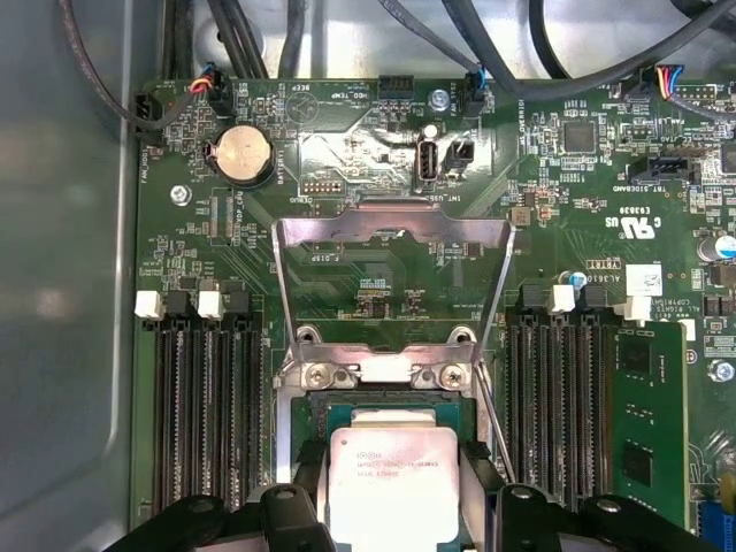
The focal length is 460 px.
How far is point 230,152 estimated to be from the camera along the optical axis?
0.531ft

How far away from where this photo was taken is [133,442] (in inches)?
6.31

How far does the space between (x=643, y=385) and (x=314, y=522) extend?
0.363ft

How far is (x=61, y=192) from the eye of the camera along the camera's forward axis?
0.424 feet

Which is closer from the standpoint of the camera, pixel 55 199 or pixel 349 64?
pixel 55 199

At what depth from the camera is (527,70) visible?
181 mm

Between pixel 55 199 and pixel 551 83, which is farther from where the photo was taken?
pixel 551 83

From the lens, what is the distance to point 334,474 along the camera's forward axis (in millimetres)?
153

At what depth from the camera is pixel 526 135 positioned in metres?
0.167

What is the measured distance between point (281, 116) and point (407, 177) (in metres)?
0.052

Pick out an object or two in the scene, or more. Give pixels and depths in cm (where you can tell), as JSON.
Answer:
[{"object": "cpu cover", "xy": [391, 222]}, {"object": "green memory module", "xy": [650, 427], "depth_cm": 13.8}, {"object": "coin battery", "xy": [244, 153], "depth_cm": 16.1}]

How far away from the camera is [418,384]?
0.518ft

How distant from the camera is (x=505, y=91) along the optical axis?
0.552 feet

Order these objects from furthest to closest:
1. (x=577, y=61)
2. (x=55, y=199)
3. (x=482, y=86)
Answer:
(x=577, y=61) > (x=482, y=86) > (x=55, y=199)

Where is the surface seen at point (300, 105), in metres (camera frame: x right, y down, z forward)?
(-0.024, -0.065, 0.168)

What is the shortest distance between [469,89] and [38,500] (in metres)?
0.178

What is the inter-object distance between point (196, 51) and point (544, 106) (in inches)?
5.51

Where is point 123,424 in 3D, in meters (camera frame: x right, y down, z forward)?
(-0.084, 0.050, 0.158)
